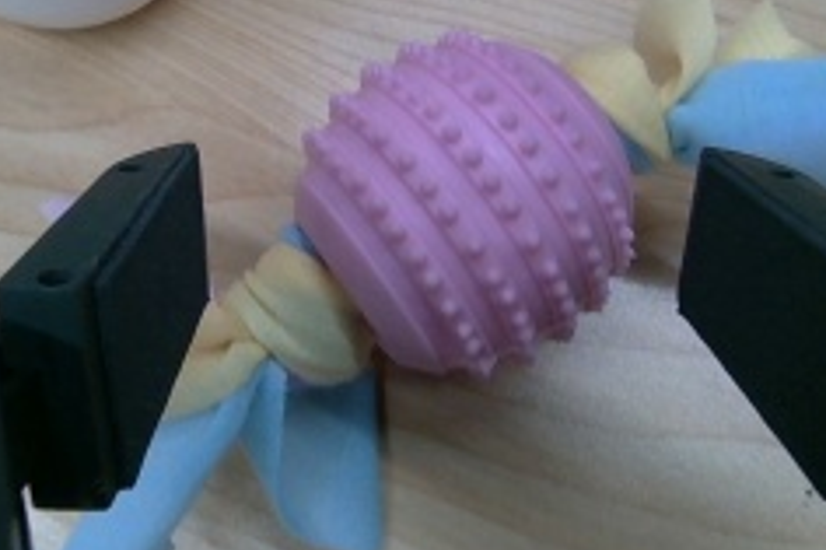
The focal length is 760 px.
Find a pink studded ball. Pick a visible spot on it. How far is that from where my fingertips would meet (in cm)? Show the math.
Where the fingertips would meet: at (443, 215), depth ~ 11.2 cm
Pink studded ball: at (463, 187), depth ~ 11.0 cm
Ahead = object depth - fingertip depth = 11.0 - 11.2 = -0.2 cm
Right of the fingertips ~ 0.3 cm
Down from the fingertips ~ -0.4 cm
Distance = sqrt(ahead**2 + right**2 + down**2) = sqrt((-0.2)**2 + 0.3**2 + (-0.4)**2) = 0.5 cm
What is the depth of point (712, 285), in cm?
9.5
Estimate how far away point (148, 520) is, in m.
0.093
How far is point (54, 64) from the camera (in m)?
0.180
